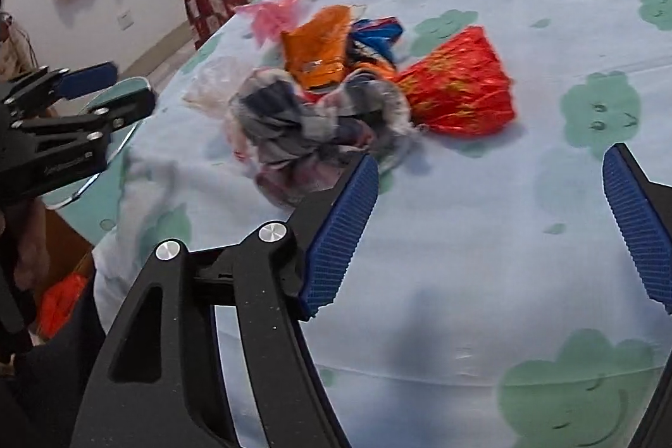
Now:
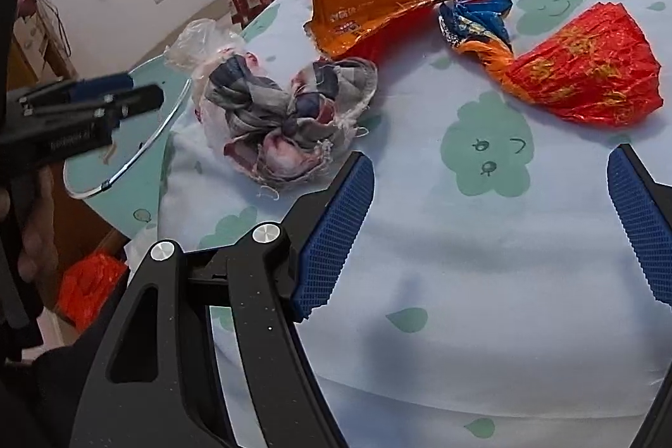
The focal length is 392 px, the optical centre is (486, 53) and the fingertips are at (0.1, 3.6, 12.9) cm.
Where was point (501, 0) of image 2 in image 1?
[392, 27]
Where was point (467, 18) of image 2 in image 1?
[361, 43]
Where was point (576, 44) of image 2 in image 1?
[435, 63]
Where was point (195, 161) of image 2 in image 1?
[147, 169]
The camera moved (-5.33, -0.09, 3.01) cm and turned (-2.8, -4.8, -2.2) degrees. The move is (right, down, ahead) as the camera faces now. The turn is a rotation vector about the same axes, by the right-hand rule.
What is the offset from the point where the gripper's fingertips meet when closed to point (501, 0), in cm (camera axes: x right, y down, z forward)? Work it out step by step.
Same point in image 1: (392, 27)
Lens distortion: small
Without the rotation = (392, 27) rotated by (2.8, 4.8, 2.2) degrees = (427, 5)
Parallax in x = 427 - 501 = -74 px
Pixels from centre = 427 - 486 = -59 px
Depth = (focal length × move right - pixels from centre × move ahead) / parallax = (392 × (-5.33) - (-59) × 3.01) / (-74) = (-2089.36 - (-177.59)) / (-74) = -1911.77 / (-74) = 25.8 cm
Right of the camera = (x - centre x) × depth / focal length = (501 - 486) × 25.8 / 392 = 1.0 cm
Down from the camera = (y - centre y) × depth / focal length = (0 - 53) × 25.8 / 392 = -3.5 cm
From the fingertips = (right, down, depth) - fingertips = (1.0, -3.5, 25.8) - (0.1, 3.6, 12.9) = (0.9, -7.1, 12.9) cm
Would the fingertips close on that exact spot? no
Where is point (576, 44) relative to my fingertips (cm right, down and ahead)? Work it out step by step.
Same point in image 1: (435, 63)
Lens distortion: small
Without the rotation = (435, 63) rotated by (2.8, 4.8, 2.2) degrees = (468, 43)
Parallax in x = 468 - 576 = -108 px
Pixels from centre = 468 - 486 = -18 px
Depth = (focal length × move right - pixels from centre × move ahead) / parallax = (392 × (-5.33) - (-18) × 3.01) / (-108) = (-2089.36 - (-54.18)) / (-108) = -2035.18 / (-108) = 18.8 cm
Right of the camera = (x - centre x) × depth / focal length = (576 - 486) × 18.8 / 392 = 4.3 cm
Down from the camera = (y - centre y) × depth / focal length = (44 - 53) × 18.8 / 392 = -0.4 cm
From the fingertips = (right, down, depth) - fingertips = (4.3, -0.4, 18.8) - (0.1, 3.6, 12.9) = (4.2, -4.0, 5.9) cm
Would the fingertips close on that exact spot? no
